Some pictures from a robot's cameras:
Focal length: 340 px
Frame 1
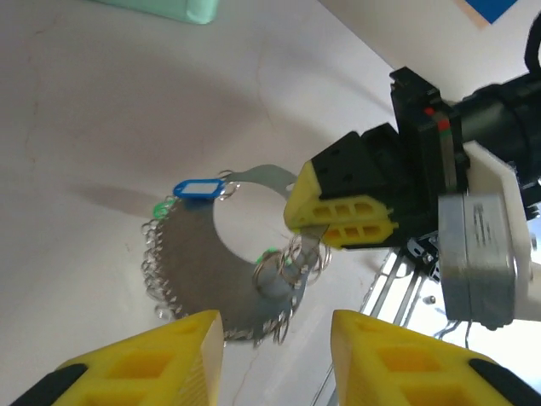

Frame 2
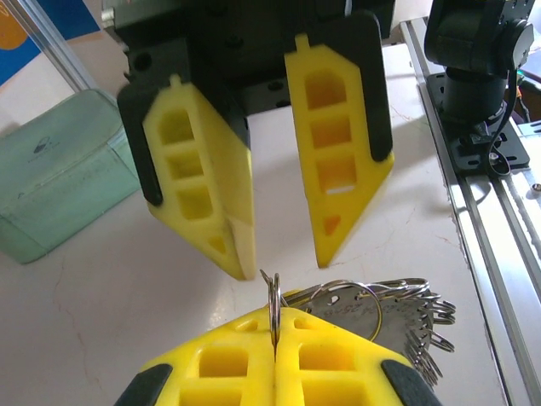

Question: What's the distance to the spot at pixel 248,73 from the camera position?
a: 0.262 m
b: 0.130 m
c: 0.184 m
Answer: b

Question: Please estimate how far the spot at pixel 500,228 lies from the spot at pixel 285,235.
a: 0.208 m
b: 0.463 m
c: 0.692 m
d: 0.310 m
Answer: a

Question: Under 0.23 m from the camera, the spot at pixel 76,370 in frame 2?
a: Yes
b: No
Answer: b

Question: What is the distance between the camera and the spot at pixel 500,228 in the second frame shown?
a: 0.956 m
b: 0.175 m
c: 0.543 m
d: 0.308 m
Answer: d

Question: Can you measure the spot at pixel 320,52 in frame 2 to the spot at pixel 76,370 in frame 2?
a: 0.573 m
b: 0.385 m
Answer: b

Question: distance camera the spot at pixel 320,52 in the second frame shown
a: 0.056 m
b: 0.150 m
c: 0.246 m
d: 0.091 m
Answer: d

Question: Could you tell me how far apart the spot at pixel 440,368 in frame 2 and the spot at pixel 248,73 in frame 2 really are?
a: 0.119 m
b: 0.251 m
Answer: b

